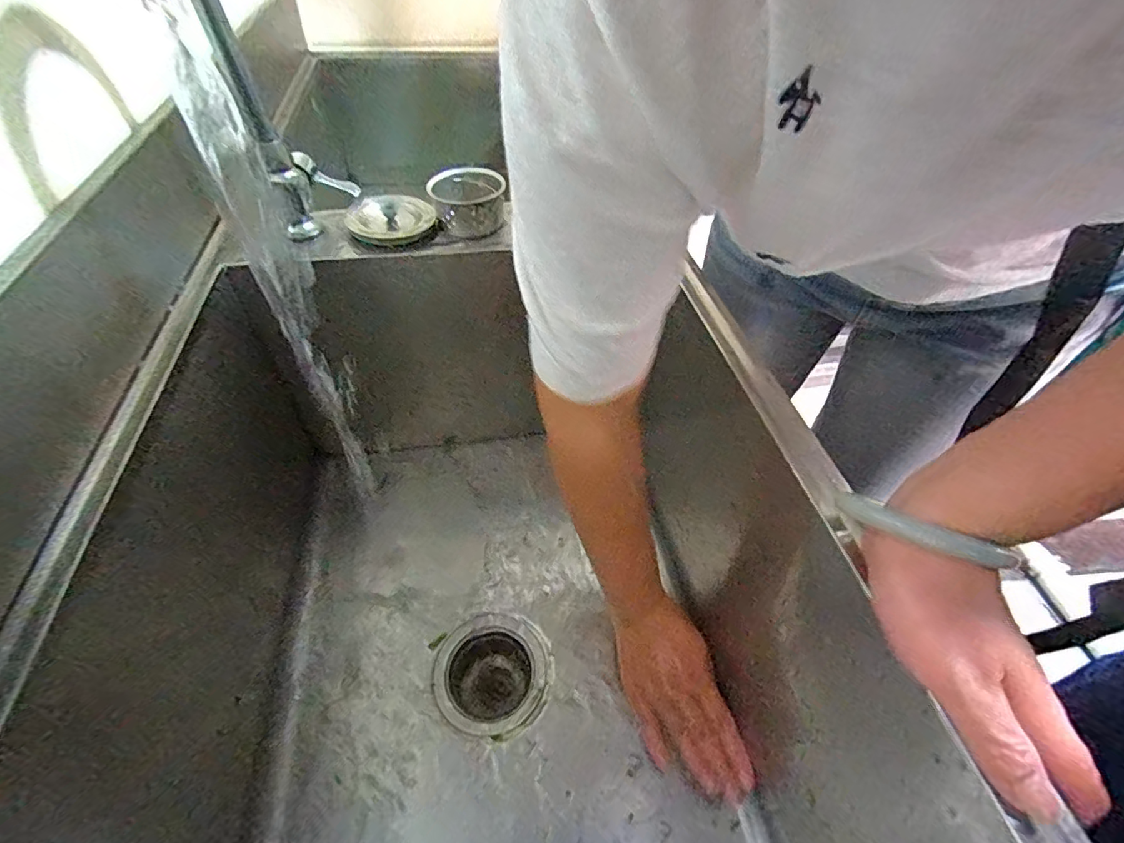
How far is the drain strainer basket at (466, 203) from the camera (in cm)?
48.8
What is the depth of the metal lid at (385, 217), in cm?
48.7
